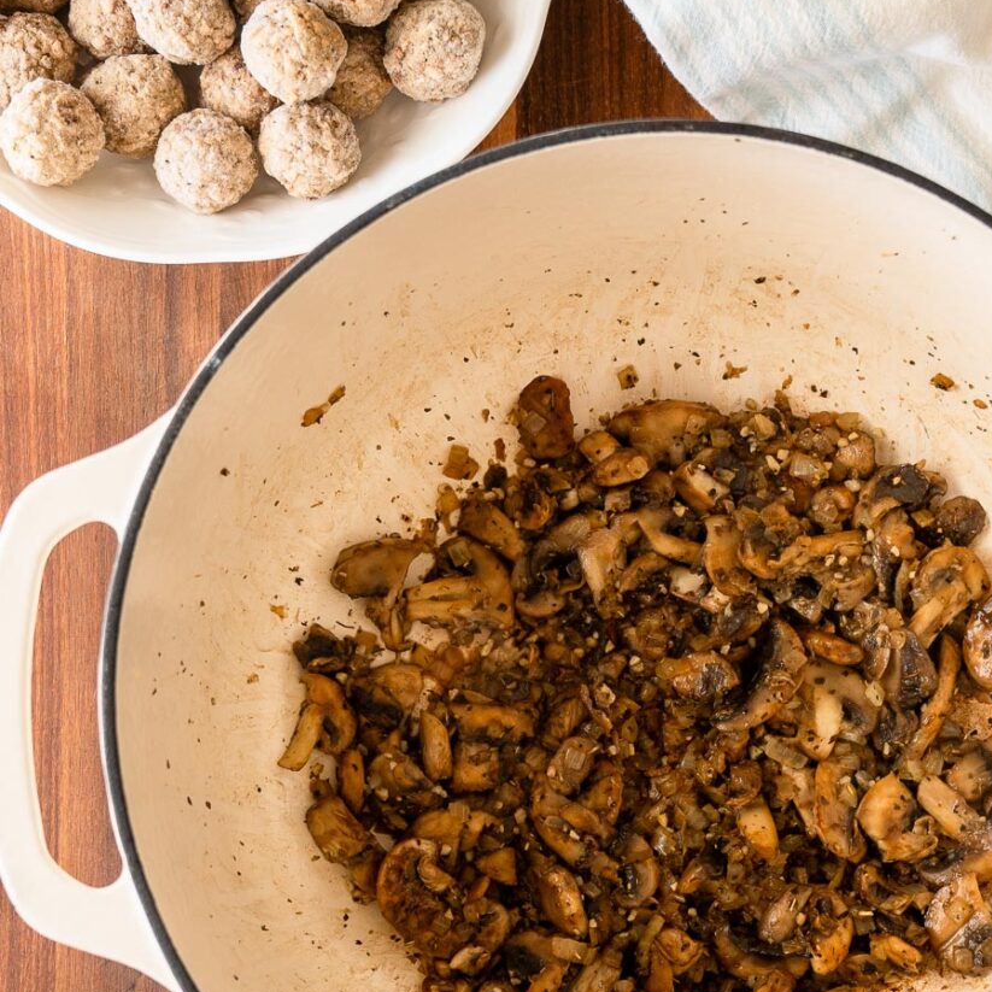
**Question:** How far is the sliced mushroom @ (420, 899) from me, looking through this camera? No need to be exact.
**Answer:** roughly 54 centimetres

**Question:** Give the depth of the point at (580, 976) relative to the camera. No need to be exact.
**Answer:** roughly 54 centimetres

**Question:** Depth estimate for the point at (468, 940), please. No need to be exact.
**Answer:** roughly 54 centimetres

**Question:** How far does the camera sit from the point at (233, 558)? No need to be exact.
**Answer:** roughly 53 centimetres

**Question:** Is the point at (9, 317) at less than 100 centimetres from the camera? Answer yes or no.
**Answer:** yes

